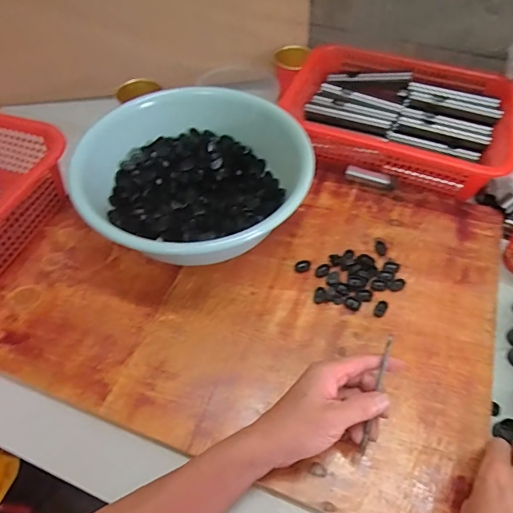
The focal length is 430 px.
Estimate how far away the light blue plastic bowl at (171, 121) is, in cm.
57.4
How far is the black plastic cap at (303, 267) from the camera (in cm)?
55.5
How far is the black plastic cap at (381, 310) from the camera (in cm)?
52.2
